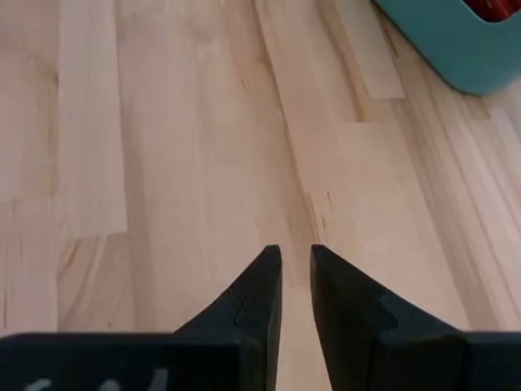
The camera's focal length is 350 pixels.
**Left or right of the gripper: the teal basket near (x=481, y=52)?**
right

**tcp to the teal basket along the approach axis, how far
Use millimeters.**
253 mm

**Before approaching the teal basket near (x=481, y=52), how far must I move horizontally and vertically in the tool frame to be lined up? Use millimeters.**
189 mm right and 69 mm up

